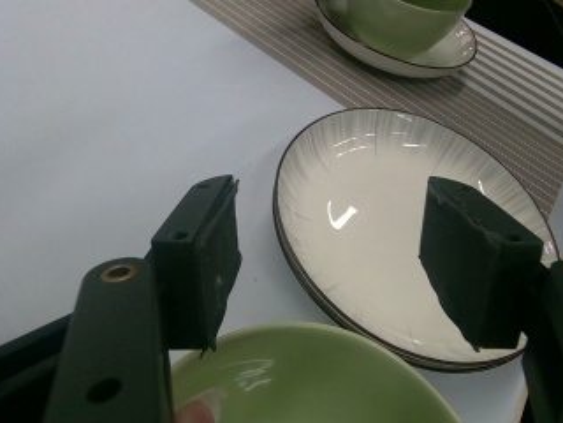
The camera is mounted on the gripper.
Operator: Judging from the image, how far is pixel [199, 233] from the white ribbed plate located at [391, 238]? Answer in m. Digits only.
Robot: 0.189
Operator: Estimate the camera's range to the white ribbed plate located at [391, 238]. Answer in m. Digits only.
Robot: 0.246
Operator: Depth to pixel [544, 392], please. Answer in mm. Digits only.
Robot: 63
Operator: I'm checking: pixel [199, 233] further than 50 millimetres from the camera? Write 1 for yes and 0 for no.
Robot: 1
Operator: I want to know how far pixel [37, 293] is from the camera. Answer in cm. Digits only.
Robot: 20.1
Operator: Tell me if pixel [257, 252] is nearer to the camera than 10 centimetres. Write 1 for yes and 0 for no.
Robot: 0
